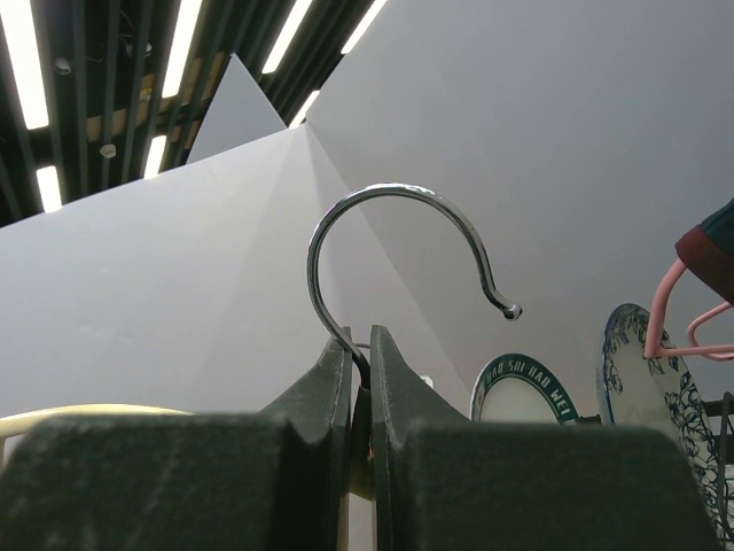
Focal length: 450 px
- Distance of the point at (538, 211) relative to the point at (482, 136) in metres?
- 0.174 m.
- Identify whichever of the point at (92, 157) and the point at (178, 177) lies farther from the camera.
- The point at (92, 157).
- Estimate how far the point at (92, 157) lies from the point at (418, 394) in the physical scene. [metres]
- 3.614 m.
